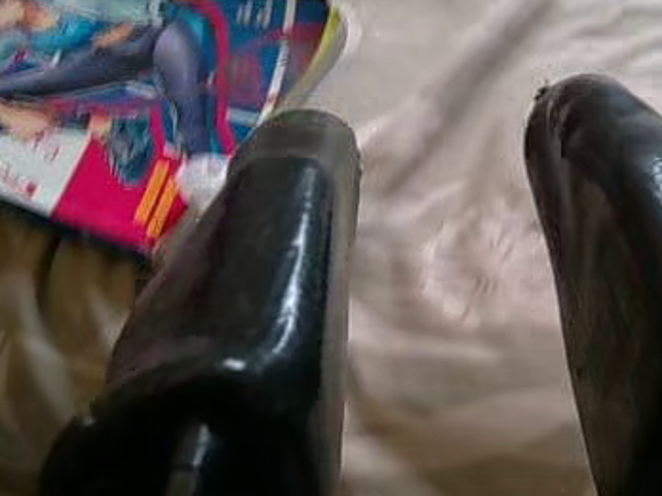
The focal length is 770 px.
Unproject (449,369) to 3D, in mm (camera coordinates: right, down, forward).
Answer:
(43, 44, 273)

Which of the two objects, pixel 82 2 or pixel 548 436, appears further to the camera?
pixel 82 2

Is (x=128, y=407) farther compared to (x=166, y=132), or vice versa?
(x=166, y=132)

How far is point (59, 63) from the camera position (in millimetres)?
374

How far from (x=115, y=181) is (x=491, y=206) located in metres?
0.152

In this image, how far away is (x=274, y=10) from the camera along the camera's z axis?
368 millimetres

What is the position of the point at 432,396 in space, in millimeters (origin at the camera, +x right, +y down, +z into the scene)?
(36, 53, 271)

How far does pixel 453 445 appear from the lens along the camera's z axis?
0.264m

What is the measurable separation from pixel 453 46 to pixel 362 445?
0.198 metres

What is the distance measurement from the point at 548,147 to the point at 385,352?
0.652 ft

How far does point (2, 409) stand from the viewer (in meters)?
0.330

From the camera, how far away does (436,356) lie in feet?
0.905

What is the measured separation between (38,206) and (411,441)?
0.173m

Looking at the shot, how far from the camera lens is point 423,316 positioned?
0.932 ft

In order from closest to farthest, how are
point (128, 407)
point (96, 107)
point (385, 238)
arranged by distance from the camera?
point (128, 407) → point (385, 238) → point (96, 107)

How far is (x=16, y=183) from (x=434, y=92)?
0.592ft

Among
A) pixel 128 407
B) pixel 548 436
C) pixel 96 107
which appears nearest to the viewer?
pixel 128 407

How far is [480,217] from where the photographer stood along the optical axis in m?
0.305

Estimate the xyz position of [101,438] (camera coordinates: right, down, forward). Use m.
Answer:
(-0.021, 0.017, 0.073)

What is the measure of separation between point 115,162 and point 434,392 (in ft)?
0.532

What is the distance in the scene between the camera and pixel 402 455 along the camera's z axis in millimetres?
269

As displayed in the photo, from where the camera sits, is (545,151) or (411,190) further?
(411,190)

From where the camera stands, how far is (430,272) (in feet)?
0.961
